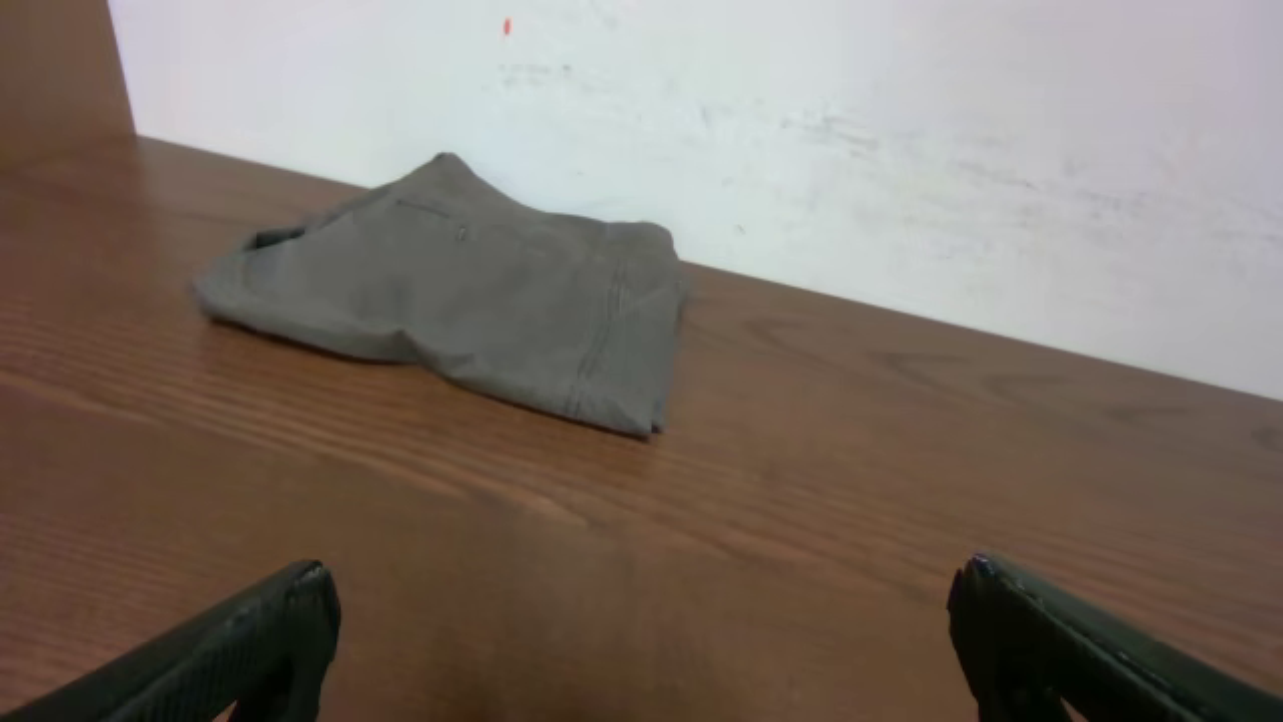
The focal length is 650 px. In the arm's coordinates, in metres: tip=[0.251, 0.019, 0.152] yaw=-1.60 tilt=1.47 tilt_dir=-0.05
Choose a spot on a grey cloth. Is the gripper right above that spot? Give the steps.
Grey cloth: at (466, 283)
Spot straight below the gripper: below the image
Offset right in the image ~ -0.093 m
Offset up in the image ~ 0.329 m
Image right, in the arm's axes = (cos(yaw), sin(yaw)) = (cos(-1.60), sin(-1.60)) = (-0.029, -1.000)
Image up, in the arm's axes = (-sin(yaw), cos(yaw)) = (1.000, -0.029)
Move = offset right * image right + offset up * image up = -0.093 * (-0.029, -1.000) + 0.329 * (1.000, -0.029) = (0.332, 0.083) m
Goal = tip + move = (0.251, 0.019) + (0.332, 0.083) = (0.583, 0.102) m
Length of the move = sqrt(0.332**2 + 0.083**2) = 0.342 m
Lined up (within 0.02 m)? 0.342 >= 0.02, so no
